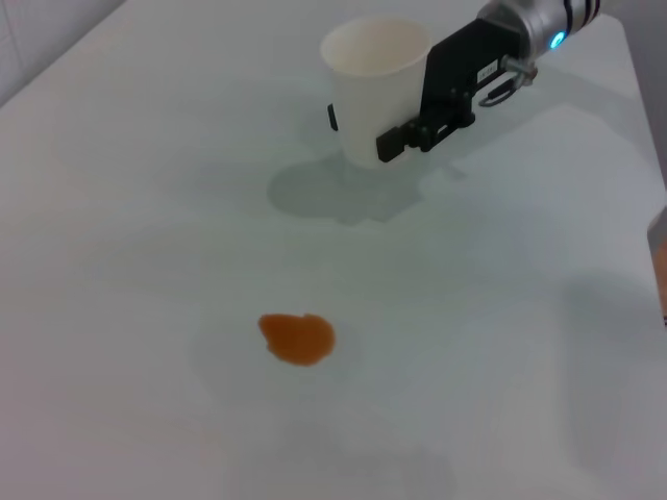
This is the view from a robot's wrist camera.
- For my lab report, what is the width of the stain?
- 0.044 meters
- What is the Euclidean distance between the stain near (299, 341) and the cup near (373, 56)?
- 0.205 meters
